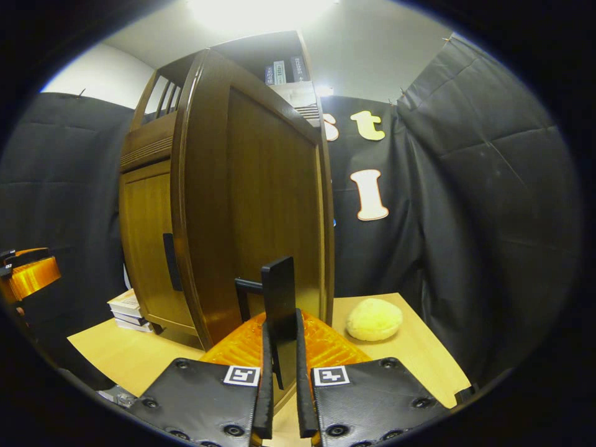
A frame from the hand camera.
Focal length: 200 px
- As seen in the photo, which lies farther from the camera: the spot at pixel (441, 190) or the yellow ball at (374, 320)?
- The spot at pixel (441, 190).
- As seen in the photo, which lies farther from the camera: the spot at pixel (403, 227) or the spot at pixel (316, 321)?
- The spot at pixel (403, 227).
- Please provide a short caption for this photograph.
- A robotic gripper works at a brown wooden cabinet in a space lined with dark curtains.
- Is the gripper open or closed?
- Closed on a dark handle
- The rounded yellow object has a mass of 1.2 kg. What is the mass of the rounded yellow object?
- 1.2 kg
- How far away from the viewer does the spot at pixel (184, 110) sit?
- Around 102 mm.
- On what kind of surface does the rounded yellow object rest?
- A light wooden tabletop
